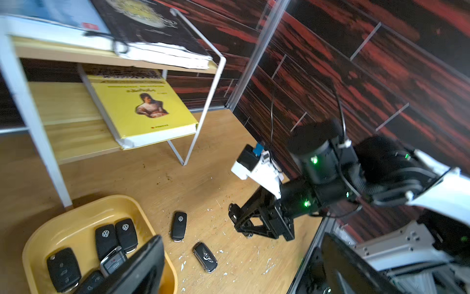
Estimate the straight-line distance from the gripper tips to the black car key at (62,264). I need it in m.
Approximately 0.407m
